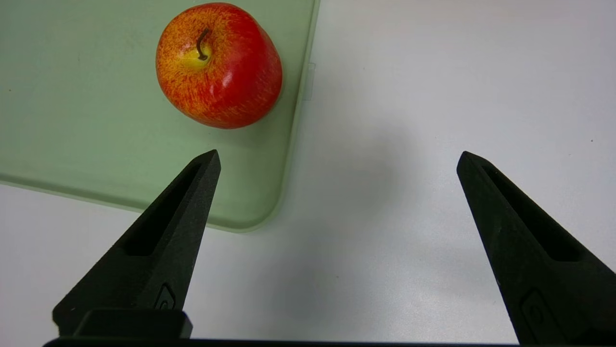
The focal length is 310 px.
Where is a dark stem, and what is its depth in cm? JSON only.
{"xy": [202, 57], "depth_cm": 19.6}
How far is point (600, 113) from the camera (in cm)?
20.9
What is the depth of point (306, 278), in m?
0.232
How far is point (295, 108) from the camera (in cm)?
24.1
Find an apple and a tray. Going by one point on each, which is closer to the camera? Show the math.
Apple: pixel (219, 66), depth ≈ 18.2 cm
Tray: pixel (99, 142), depth ≈ 27.5 cm
Comparison: 18.2 < 27.5
Answer: apple
